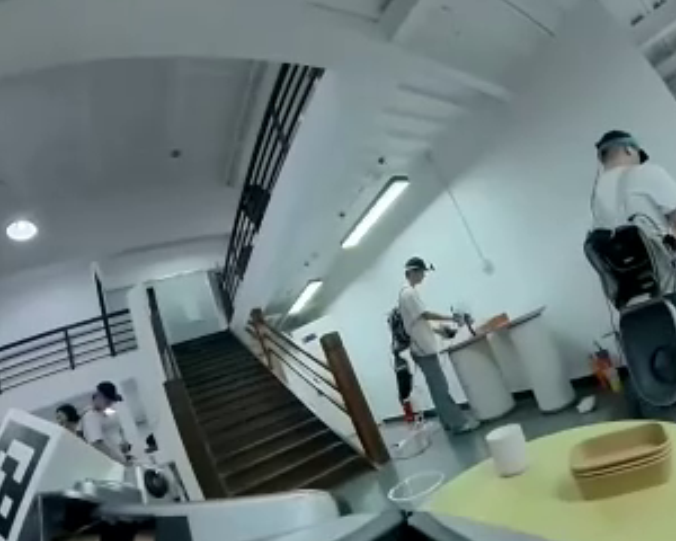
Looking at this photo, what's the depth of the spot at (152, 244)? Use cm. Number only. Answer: 690.2
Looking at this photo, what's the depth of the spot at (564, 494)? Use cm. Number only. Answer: 38.5
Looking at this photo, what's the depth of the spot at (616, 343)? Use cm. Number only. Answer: 179.2
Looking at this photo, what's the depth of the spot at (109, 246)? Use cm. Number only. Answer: 653.5
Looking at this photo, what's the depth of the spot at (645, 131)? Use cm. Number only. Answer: 157.3
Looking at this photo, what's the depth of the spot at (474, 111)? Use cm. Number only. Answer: 270.3
